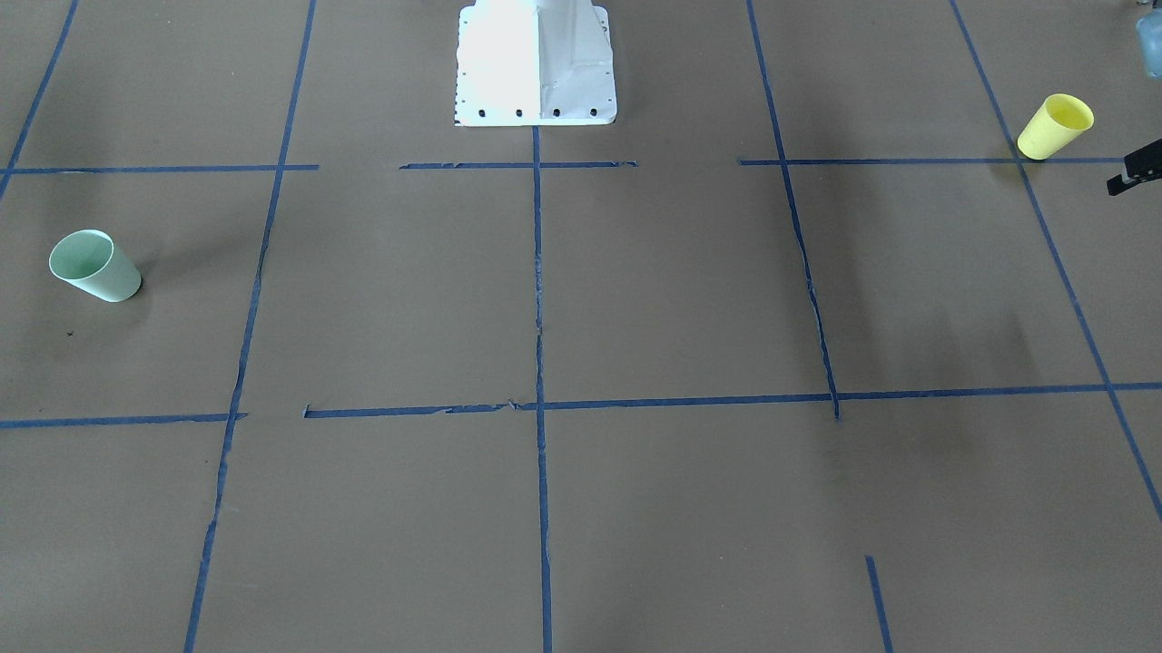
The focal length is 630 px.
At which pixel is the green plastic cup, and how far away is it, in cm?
(90, 260), 84.8 cm
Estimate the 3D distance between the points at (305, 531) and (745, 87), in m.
0.96
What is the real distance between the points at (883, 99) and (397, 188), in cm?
82.9
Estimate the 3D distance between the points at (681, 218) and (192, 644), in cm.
82.9
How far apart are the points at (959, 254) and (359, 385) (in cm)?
90.2
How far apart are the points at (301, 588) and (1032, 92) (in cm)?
137.9
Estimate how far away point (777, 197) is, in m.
0.99
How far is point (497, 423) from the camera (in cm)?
82.0
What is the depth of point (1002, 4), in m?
1.20
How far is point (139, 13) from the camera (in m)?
1.08
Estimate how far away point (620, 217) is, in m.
0.97
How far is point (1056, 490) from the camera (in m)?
0.82
